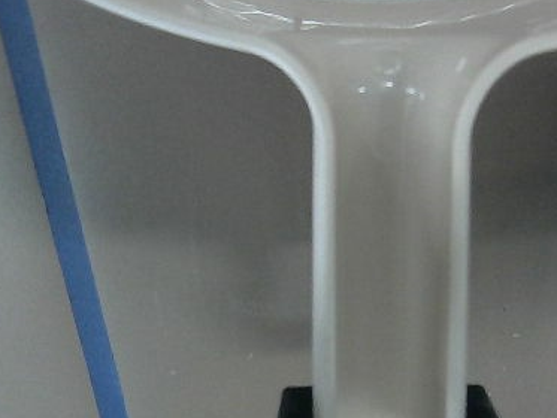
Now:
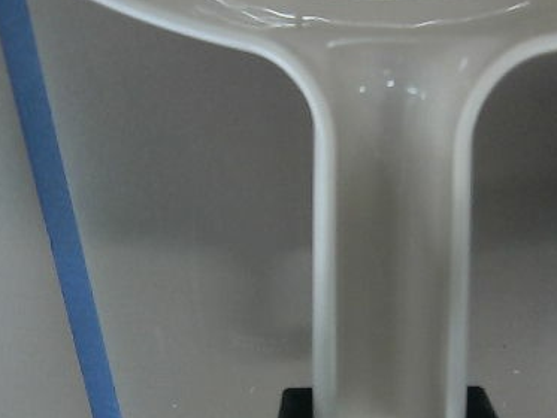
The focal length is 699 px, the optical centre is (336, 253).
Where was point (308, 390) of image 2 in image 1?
on the gripper
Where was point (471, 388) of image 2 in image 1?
on the gripper
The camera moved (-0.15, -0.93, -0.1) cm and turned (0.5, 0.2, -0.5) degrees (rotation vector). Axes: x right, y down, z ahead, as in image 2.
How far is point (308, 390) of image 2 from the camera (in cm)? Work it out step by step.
Same point in image 1: it moves with the camera, so can't triangulate
Depth ≈ 15.1 cm
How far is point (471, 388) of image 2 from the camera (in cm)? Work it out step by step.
Same point in image 1: it moves with the camera, so can't triangulate
Depth ≈ 15.2 cm
